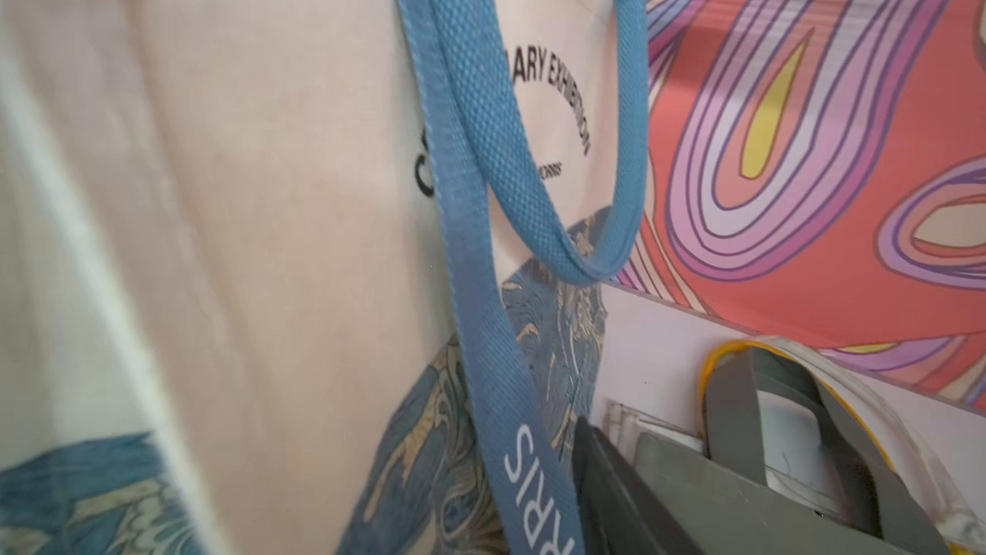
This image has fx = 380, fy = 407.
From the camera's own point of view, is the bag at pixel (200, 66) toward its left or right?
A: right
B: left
B
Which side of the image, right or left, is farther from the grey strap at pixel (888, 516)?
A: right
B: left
B
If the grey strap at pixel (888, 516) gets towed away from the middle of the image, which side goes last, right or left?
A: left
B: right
A
